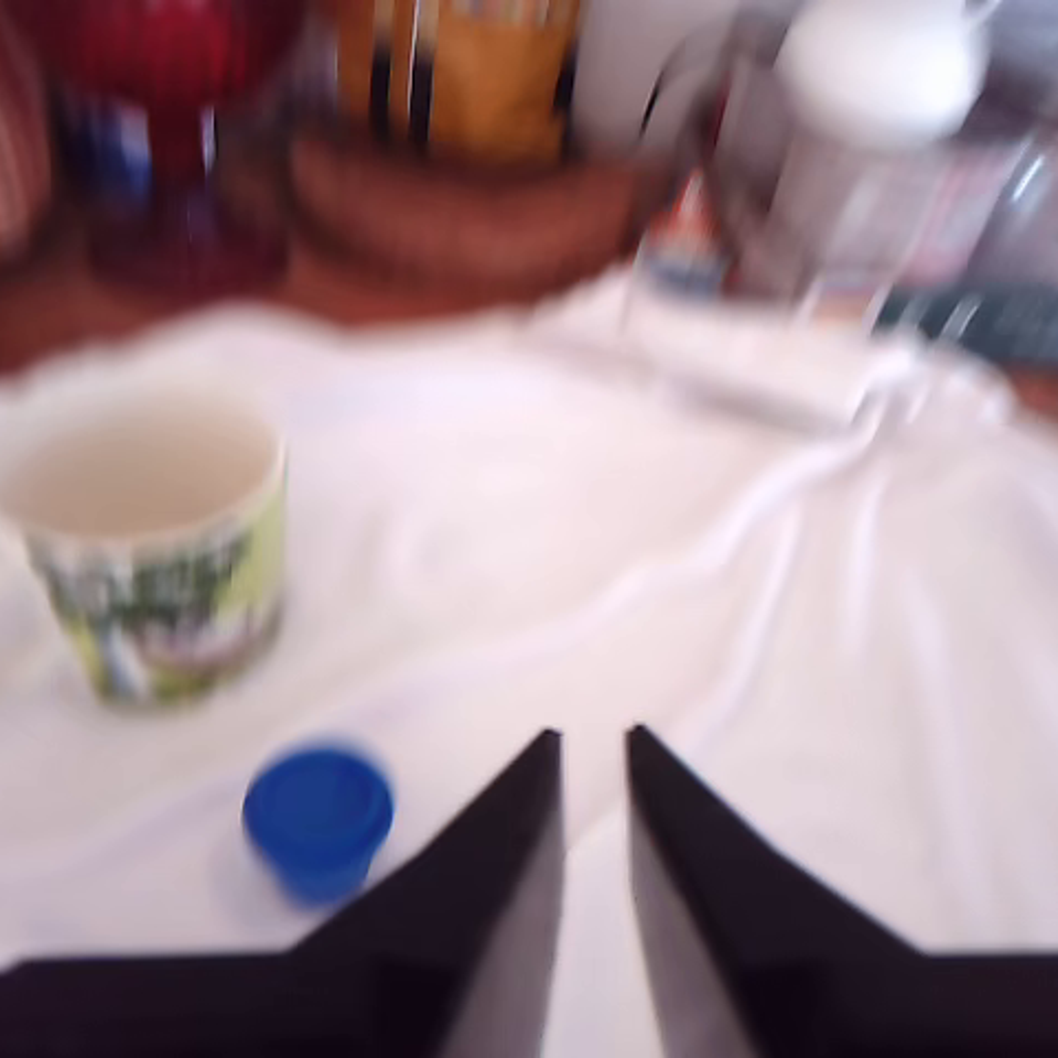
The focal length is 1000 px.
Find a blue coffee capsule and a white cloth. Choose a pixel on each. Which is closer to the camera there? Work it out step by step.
Blue coffee capsule: at (316, 821), depth ≈ 25.2 cm
White cloth: at (832, 660), depth ≈ 36.0 cm
Comparison: 25.2 < 36.0
Closer: blue coffee capsule
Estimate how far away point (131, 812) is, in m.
0.283
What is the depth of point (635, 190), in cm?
57.7
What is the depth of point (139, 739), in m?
0.299
